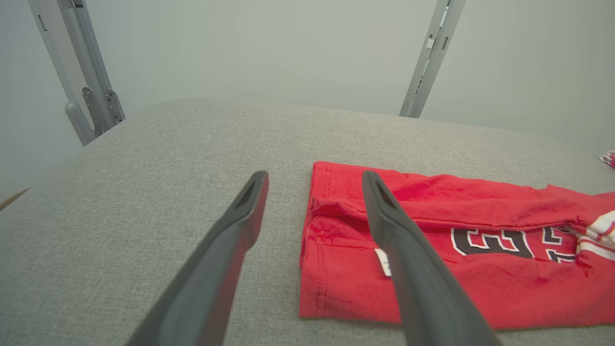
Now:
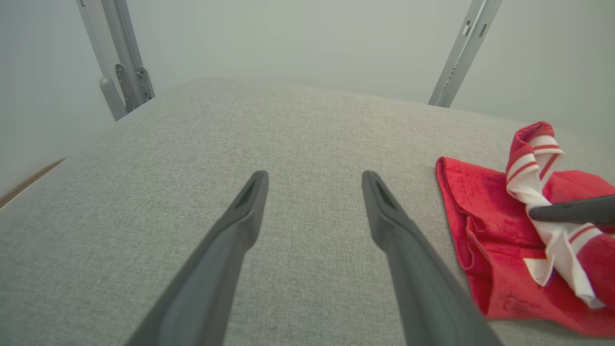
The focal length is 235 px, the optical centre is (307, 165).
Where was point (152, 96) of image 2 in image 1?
[122, 118]
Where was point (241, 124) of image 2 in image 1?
[209, 147]
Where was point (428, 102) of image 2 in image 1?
[399, 112]
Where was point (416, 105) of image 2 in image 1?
[385, 117]
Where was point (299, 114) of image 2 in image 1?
[268, 133]
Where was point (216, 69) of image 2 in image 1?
[188, 89]
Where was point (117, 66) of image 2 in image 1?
[84, 89]
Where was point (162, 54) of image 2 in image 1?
[131, 75]
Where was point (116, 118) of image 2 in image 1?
[83, 143]
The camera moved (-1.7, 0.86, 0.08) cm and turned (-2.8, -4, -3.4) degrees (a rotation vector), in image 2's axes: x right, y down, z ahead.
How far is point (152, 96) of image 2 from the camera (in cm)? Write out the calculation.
Same point in image 1: (122, 118)
Lens distortion: small
With the camera's turn undone = (122, 118) rotated by (2.8, 4, 3.4) degrees = (149, 99)
Disparity in x = 149 − 152 = -3 px, too small to triangulate
Estimated depth ≈ 83.1 cm
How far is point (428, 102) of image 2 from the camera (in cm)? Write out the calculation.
Same point in image 1: (399, 112)
Lens distortion: small
With the camera's turn undone = (399, 112) rotated by (2.8, 4, 3.4) degrees = (423, 104)
Disparity in x = 423 − 428 = -5 px, too small to triangulate
Estimated depth ≈ 77.2 cm
